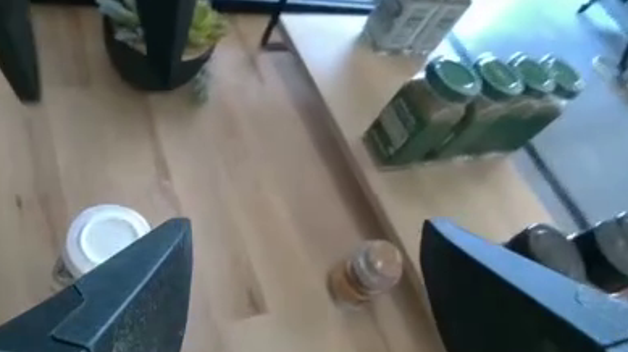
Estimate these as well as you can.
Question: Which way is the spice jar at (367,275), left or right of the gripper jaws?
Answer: Right, I think.

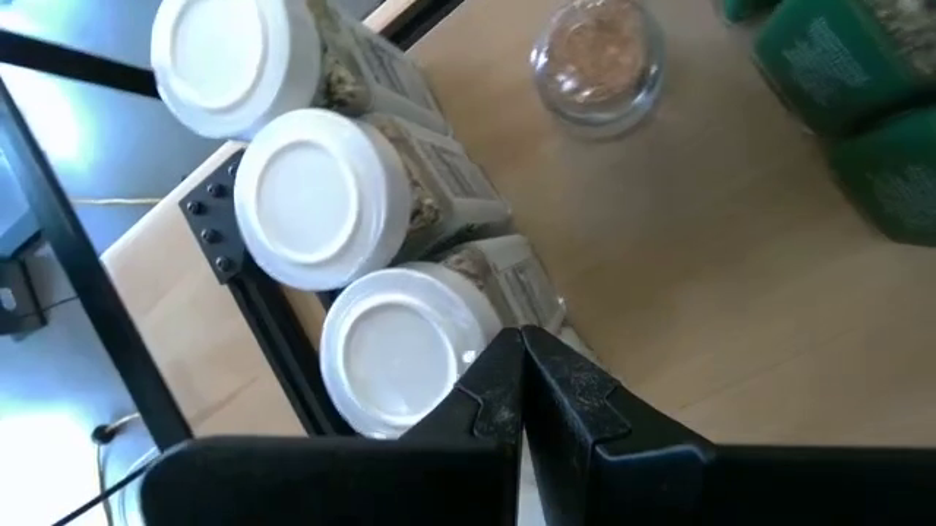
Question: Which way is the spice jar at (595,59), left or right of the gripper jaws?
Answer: Right, I think.

